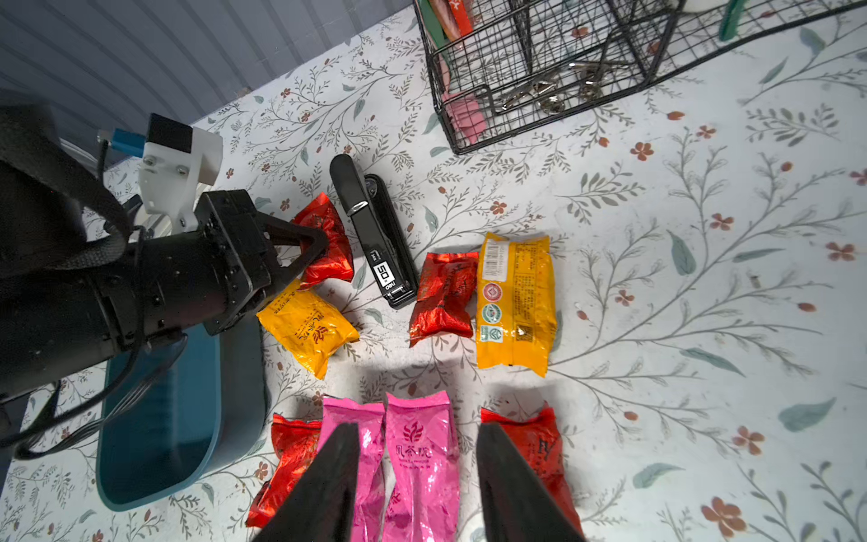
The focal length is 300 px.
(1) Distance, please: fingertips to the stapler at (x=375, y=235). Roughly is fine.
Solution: The straight-line distance between the gripper tips and the stapler at (x=375, y=235) is 22 centimetres.
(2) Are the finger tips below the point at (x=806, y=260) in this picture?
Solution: Yes.
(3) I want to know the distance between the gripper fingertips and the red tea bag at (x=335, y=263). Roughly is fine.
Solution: The distance from the fingertips to the red tea bag at (x=335, y=263) is 21 centimetres.
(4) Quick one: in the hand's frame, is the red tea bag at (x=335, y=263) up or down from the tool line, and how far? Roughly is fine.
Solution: The up/down move of the end effector in its own frame that lines it up with the red tea bag at (x=335, y=263) is 4 centimetres down.
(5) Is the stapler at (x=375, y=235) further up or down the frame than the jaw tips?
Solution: The stapler at (x=375, y=235) is further up in the frame.
